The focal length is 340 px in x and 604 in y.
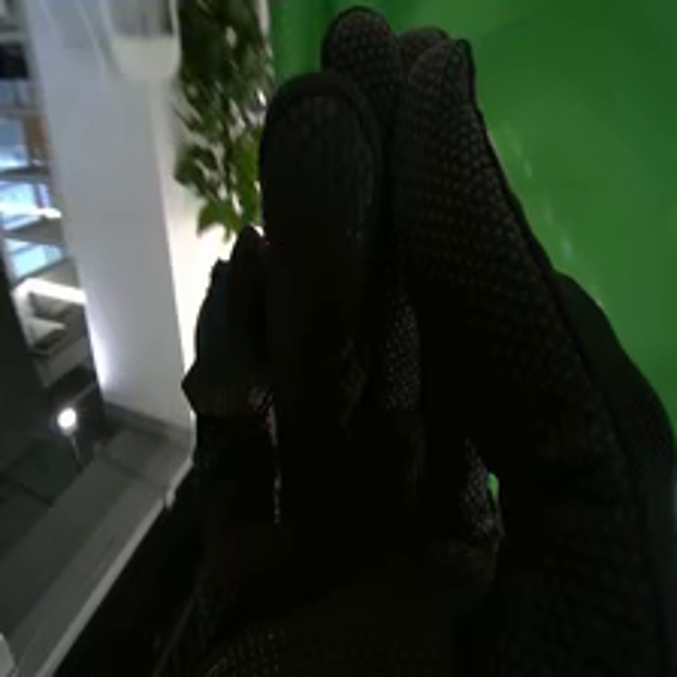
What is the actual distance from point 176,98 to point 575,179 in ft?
8.464

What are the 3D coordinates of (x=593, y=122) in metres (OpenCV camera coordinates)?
(0.746, -0.356, 1.002)

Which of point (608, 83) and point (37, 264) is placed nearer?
point (608, 83)

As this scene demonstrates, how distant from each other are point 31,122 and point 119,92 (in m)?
1.749

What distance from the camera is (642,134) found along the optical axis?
3.184 feet

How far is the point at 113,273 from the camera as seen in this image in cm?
282.3

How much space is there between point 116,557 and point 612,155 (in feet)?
9.924

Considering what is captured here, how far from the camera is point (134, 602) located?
248.9 centimetres

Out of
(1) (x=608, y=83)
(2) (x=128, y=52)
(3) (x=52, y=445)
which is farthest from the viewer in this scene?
(3) (x=52, y=445)

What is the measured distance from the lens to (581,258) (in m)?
1.086

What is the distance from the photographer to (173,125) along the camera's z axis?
2.562 m

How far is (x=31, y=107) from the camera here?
331.2 centimetres

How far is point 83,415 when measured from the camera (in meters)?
3.244

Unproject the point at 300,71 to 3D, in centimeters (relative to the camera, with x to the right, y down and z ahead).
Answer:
(-15.2, -55.0, 125.6)

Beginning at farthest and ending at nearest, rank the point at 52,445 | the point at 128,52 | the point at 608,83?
the point at 52,445 > the point at 128,52 > the point at 608,83

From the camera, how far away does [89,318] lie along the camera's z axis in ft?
9.821

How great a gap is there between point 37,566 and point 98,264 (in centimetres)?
132.8

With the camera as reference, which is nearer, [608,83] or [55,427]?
[608,83]

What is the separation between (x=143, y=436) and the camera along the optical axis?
313.5cm

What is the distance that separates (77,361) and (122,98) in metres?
1.976

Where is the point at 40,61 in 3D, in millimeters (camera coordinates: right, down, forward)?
(-2228, -1142, 2511)

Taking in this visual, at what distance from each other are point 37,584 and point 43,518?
438mm

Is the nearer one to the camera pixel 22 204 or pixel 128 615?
pixel 128 615
